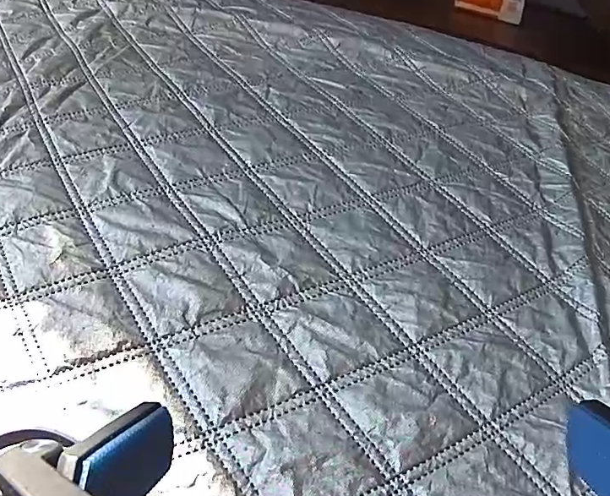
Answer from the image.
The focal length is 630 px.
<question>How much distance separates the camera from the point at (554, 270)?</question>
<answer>It's 33.9 cm away.</answer>
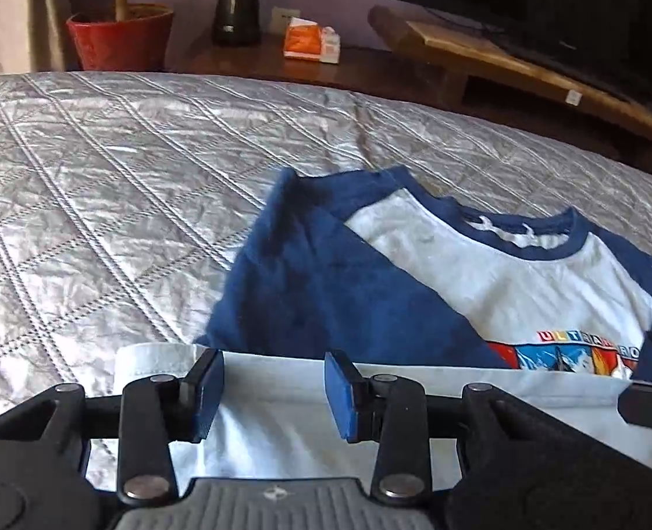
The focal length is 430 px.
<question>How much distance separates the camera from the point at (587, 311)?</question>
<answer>It's 25.2 cm away.</answer>
